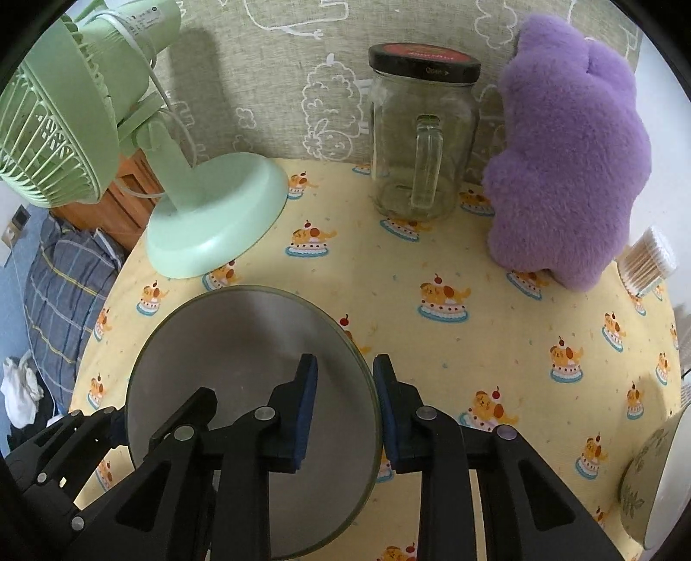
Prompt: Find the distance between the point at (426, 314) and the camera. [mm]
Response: around 177 mm

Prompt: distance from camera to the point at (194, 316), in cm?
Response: around 12.3 cm

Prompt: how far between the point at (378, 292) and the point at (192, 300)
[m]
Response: around 0.123 m

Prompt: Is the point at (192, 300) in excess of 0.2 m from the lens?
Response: no

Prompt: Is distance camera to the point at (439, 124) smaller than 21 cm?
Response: yes

